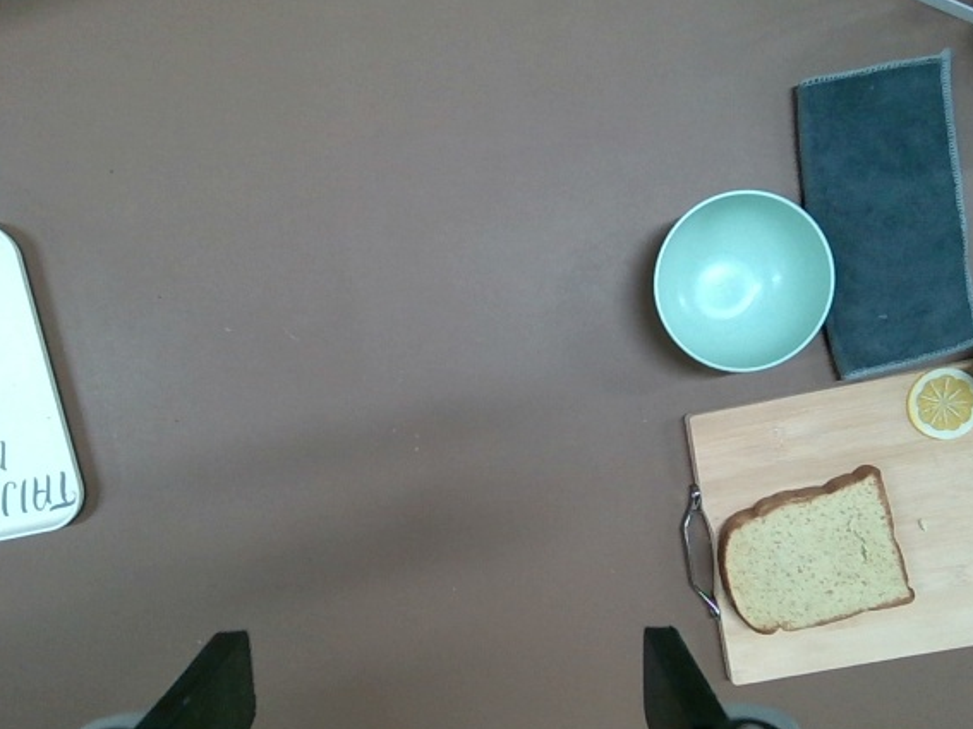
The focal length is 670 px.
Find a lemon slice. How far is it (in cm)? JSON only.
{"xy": [944, 395], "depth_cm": 53.2}
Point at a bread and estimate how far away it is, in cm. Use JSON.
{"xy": [807, 558], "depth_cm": 53.7}
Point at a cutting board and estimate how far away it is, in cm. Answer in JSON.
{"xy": [757, 450], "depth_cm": 54.4}
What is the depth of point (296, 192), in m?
0.546
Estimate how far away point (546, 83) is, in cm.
53.2
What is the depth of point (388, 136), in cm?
53.9
